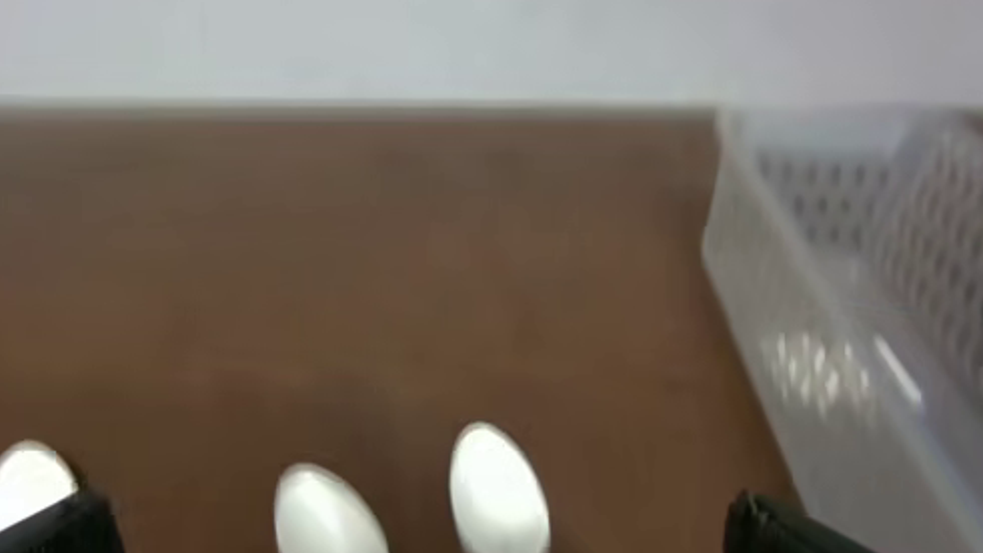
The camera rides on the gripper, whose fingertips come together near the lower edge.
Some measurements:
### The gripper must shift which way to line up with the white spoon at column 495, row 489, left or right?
right

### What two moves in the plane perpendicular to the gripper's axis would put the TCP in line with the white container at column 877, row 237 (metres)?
0.281 metres right, 0.066 metres down

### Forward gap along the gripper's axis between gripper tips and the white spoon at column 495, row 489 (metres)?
~0.133 metres

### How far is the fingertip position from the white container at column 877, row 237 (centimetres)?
~41.5 centimetres

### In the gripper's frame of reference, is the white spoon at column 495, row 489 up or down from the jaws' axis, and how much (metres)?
0.113 metres down

